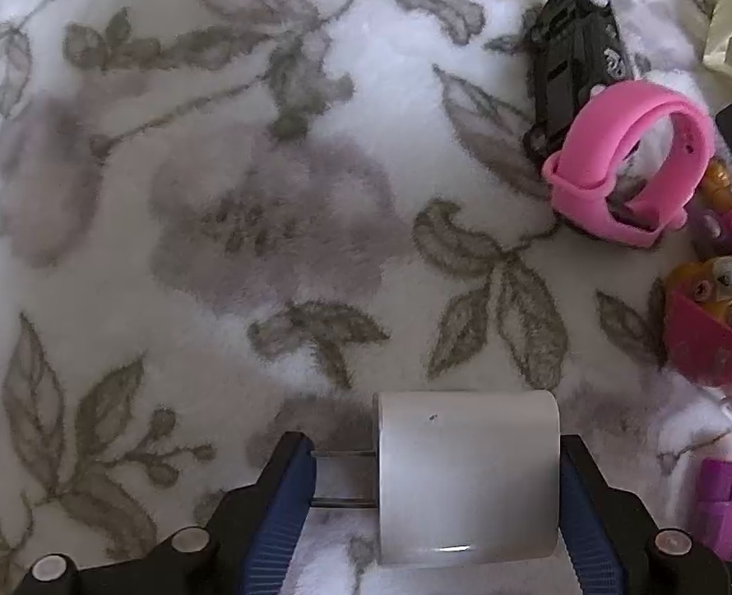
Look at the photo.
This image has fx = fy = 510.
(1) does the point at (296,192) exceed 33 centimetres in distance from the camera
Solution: No.
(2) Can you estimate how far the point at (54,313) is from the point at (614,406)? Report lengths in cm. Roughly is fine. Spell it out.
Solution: Seventeen centimetres.
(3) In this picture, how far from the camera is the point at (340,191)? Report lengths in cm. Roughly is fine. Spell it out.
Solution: Fourteen centimetres.
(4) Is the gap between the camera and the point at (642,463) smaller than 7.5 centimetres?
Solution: No.
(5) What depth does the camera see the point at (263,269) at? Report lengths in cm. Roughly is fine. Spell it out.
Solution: Fourteen centimetres.
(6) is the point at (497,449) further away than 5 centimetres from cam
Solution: Yes.
